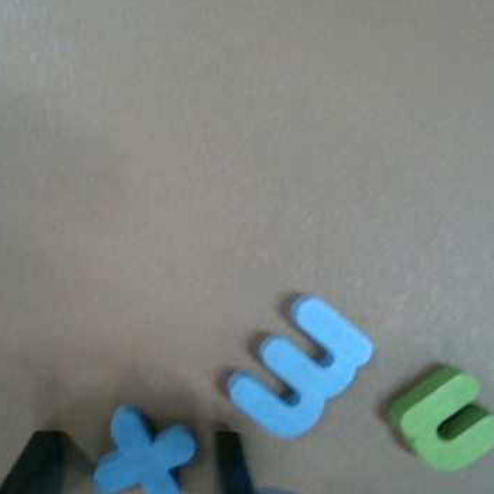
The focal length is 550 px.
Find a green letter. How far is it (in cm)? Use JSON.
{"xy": [435, 438], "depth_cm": 14.9}
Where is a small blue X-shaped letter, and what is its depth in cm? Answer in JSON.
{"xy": [145, 457], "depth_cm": 14.8}
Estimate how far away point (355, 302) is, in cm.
15.1
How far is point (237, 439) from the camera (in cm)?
15.1
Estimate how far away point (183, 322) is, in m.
0.151
